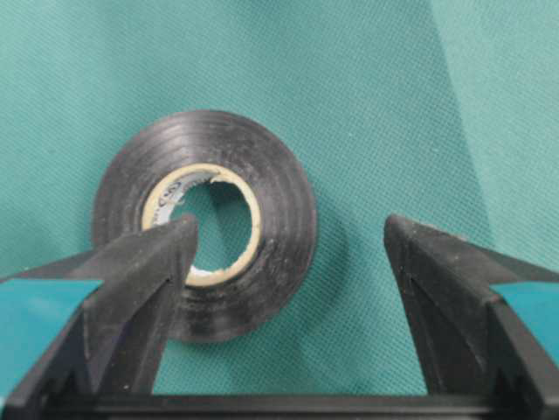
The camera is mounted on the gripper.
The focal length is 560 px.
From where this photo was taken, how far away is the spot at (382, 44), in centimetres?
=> 18.1
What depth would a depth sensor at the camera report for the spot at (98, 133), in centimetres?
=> 19.1
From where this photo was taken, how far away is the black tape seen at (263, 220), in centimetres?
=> 16.3
